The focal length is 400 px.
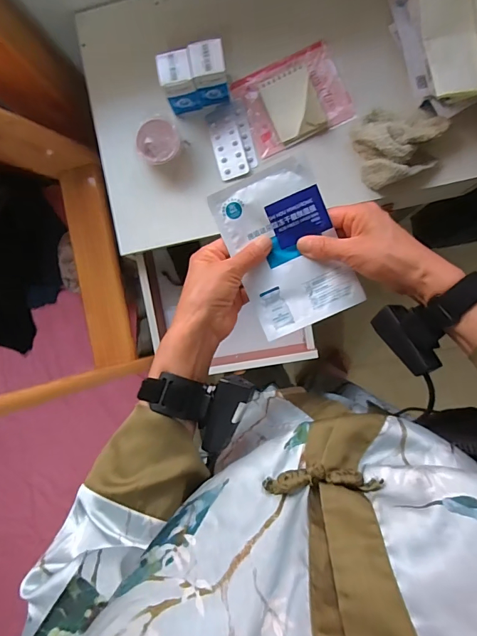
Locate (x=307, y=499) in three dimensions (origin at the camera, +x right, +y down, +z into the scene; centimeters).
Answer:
(4.7, 12.3, 27.1)

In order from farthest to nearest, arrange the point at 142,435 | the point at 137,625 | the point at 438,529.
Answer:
the point at 142,435 > the point at 438,529 > the point at 137,625

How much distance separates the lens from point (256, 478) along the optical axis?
11.43 inches

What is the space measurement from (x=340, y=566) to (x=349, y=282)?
255 mm

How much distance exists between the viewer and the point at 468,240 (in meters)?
1.022

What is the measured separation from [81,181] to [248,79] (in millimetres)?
325

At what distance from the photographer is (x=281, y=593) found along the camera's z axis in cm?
21.1

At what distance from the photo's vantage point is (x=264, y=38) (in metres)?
0.612

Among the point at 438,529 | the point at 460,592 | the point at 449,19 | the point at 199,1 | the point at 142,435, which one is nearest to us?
the point at 460,592

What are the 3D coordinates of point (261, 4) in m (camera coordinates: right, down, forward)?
(0.035, -0.473, 0.602)

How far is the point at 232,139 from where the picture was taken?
2.012 feet

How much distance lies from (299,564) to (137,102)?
0.655 meters

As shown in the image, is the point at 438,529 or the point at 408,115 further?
the point at 408,115

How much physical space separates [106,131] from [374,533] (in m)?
0.645

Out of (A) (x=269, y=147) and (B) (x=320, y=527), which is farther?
(A) (x=269, y=147)

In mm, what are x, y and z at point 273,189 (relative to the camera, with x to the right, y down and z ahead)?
(35, -129, 399)

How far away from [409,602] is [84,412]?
2.660ft

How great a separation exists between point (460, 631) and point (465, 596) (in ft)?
0.065

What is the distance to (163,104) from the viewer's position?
0.628 m

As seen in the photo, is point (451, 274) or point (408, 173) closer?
point (451, 274)

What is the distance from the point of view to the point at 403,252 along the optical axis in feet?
1.162

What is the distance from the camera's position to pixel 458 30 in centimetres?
52.9

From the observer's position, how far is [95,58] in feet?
1.982
